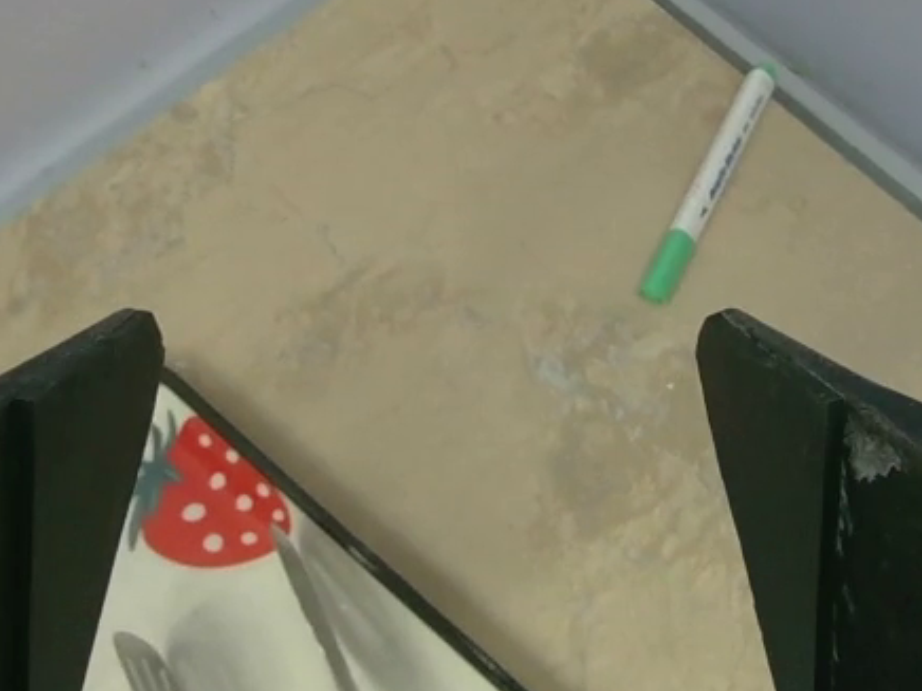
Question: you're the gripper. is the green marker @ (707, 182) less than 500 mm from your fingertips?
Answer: Yes.

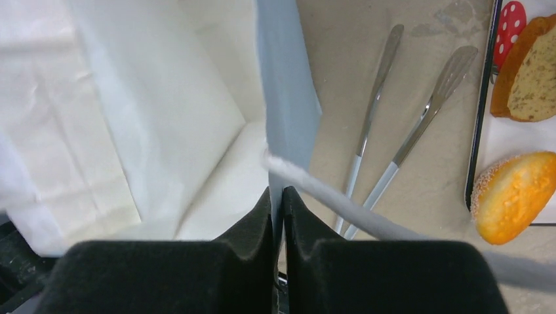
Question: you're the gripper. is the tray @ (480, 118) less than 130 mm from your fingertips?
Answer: No.

